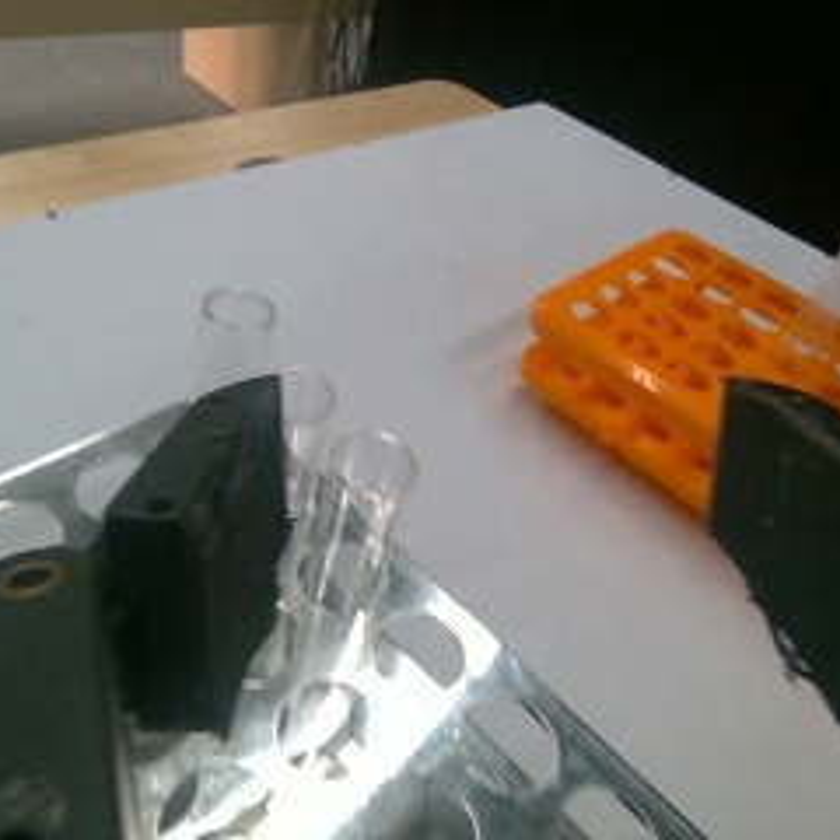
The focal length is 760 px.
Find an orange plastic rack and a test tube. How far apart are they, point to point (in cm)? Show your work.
Orange plastic rack: at (666, 320), depth ≈ 31.0 cm
Test tube: at (236, 327), depth ≈ 15.2 cm
Offset in the image plane ≈ 14.0 cm
Depth offset = 31.0 - 15.2 = 15.8 cm
Total distance = √(offset in the image plane² + depth offset²) = √(14.0² + 15.8²) = 21.1 cm
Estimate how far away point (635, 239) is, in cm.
45.7
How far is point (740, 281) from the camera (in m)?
0.348
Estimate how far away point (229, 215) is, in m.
0.390
